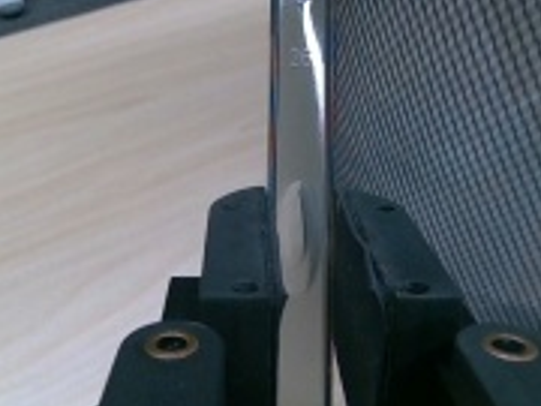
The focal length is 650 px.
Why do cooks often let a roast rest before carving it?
Resting helps the meat keep more of its juices when it is cut.
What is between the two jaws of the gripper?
A long, narrow, shiny metal object is between the two jaws.
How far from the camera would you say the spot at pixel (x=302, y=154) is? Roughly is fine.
10 cm
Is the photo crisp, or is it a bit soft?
The photo is a bit soft, with fine details looking blurry.
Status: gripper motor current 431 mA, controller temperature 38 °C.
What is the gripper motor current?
431 mA
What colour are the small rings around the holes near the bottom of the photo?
The small rings are a brassy gold-brown colour.
